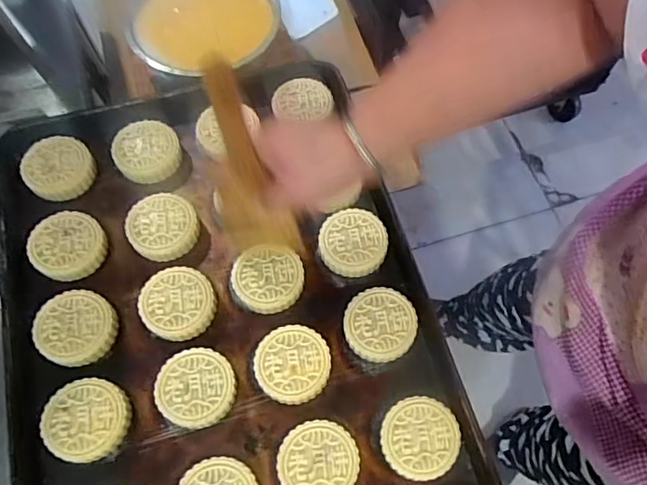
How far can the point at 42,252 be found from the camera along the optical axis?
1.820 feet

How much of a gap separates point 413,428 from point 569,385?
26.0cm

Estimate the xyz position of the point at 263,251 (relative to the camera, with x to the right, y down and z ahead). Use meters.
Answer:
(-0.060, 0.009, 0.546)

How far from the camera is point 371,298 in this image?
1.730 ft

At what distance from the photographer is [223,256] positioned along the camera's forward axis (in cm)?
57.5

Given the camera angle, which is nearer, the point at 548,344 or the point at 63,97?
the point at 548,344

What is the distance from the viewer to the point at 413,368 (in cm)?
51.6

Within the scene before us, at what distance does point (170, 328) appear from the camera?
1.712 feet

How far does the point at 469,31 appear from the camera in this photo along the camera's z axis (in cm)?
38.7

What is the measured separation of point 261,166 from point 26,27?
50.0 centimetres

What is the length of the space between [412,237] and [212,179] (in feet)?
2.735

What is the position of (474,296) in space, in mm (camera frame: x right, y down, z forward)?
(303, 109, 1044)

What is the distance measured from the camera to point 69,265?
55.4 cm

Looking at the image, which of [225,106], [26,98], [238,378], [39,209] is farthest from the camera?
[26,98]

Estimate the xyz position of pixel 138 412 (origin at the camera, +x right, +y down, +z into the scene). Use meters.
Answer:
(-0.174, 0.161, 0.511)

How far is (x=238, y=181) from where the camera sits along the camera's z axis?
1.534ft

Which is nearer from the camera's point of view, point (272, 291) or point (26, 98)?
point (272, 291)

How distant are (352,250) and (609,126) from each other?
1.222 metres

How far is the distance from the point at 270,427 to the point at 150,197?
274 millimetres

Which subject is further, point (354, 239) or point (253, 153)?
point (354, 239)

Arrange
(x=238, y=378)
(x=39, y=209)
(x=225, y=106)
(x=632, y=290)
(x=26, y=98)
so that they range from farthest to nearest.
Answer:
1. (x=26, y=98)
2. (x=39, y=209)
3. (x=238, y=378)
4. (x=632, y=290)
5. (x=225, y=106)

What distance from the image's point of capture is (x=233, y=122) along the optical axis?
16.42 inches

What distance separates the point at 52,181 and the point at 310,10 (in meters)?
0.552
